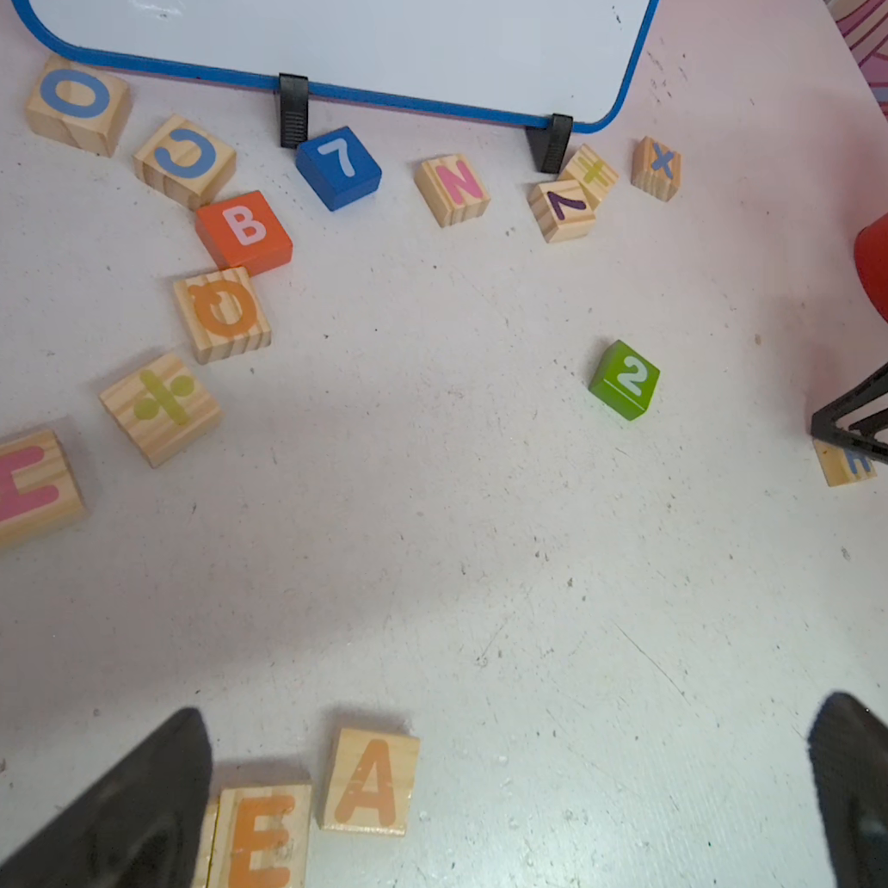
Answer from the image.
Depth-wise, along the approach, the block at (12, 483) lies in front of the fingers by 0.10 m.
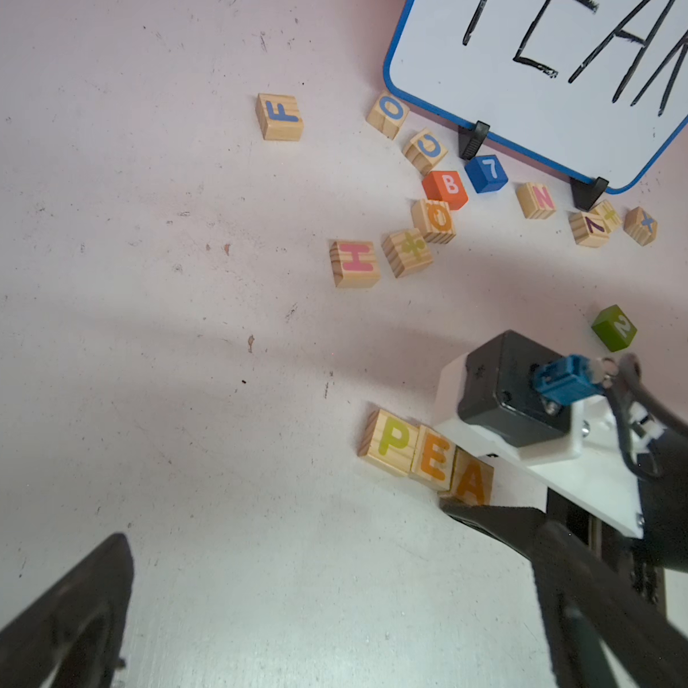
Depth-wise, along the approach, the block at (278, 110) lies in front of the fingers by 0.27 m.
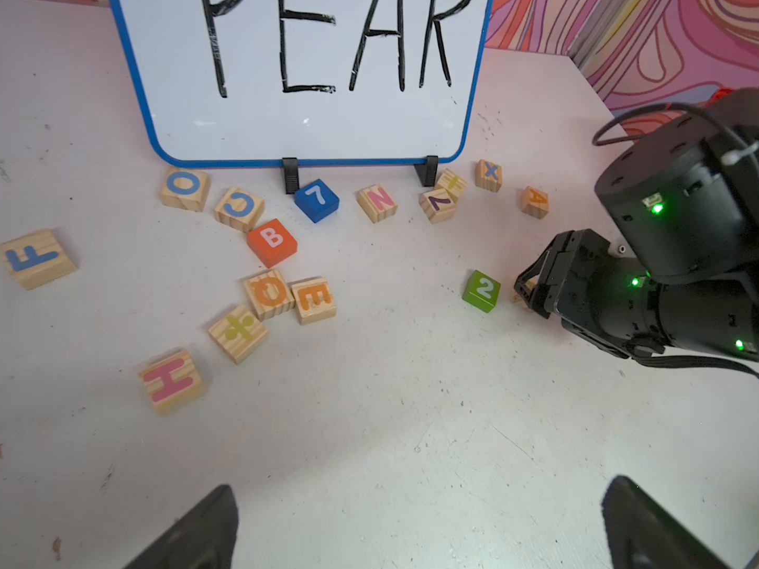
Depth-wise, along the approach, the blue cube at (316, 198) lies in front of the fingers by 0.27 m.
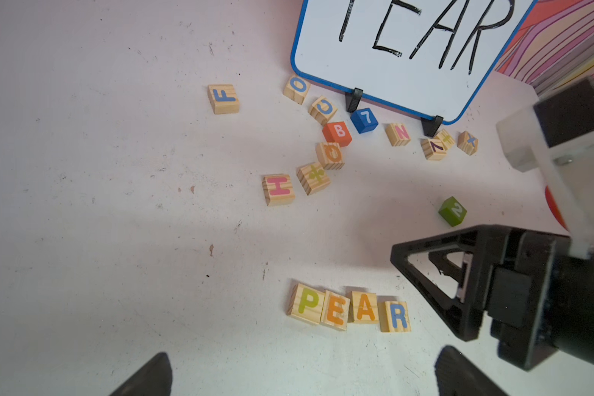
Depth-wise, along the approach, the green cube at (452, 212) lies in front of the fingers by 0.27 m.
